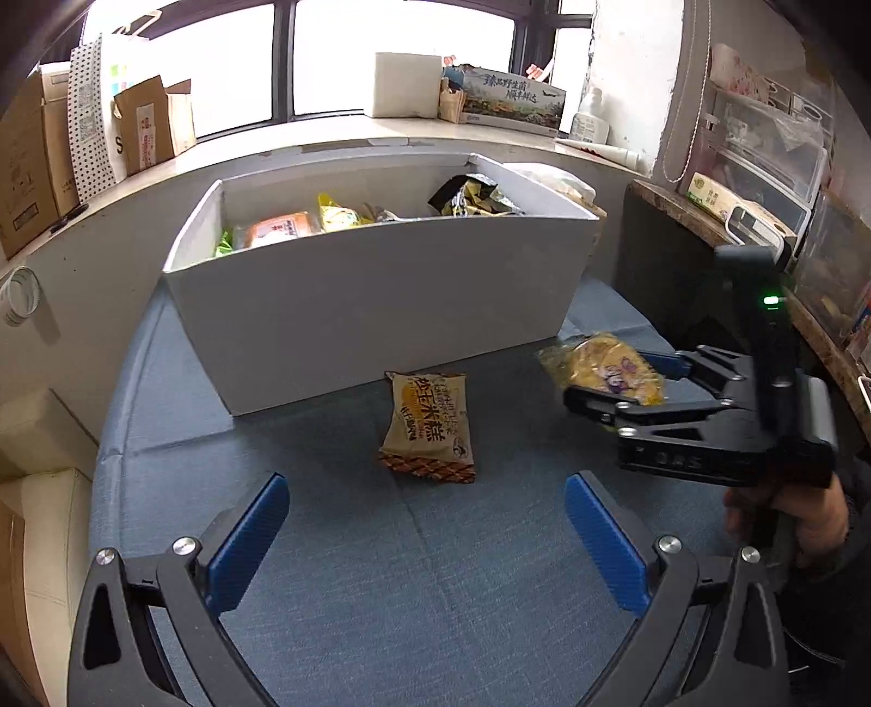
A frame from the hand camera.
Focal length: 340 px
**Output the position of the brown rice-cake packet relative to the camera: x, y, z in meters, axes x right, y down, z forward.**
(-0.001, 0.031, 0.200)

